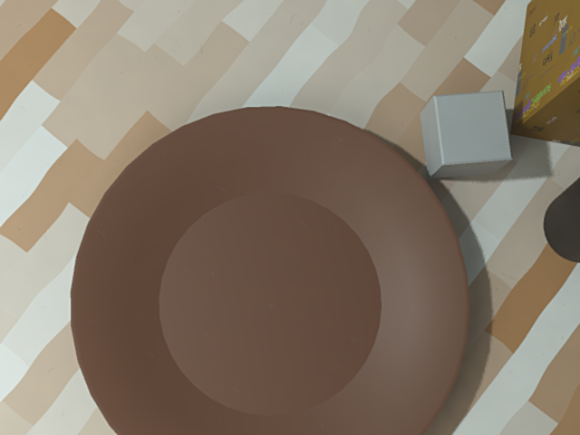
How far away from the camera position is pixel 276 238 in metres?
0.614

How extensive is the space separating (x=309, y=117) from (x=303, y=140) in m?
0.015

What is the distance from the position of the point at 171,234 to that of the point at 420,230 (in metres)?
0.159

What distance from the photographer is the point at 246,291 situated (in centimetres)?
60.8

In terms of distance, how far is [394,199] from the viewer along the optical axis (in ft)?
2.007

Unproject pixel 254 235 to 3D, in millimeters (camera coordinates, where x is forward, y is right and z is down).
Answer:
(614, -23, 11)

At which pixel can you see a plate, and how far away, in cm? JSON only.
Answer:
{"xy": [269, 285], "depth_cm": 60.9}

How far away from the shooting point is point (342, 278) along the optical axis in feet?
2.012

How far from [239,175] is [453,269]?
0.149 m

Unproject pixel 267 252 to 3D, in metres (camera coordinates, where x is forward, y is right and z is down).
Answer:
(0.613, -0.014, 0.022)

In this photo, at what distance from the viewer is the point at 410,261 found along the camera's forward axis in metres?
0.610

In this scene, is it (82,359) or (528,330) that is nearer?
(82,359)

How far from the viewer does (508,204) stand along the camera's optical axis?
0.633 m

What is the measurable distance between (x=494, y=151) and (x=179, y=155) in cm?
19.7

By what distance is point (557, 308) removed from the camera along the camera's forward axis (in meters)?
0.624

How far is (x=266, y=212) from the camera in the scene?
0.617 m

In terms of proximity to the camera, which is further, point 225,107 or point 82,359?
point 225,107
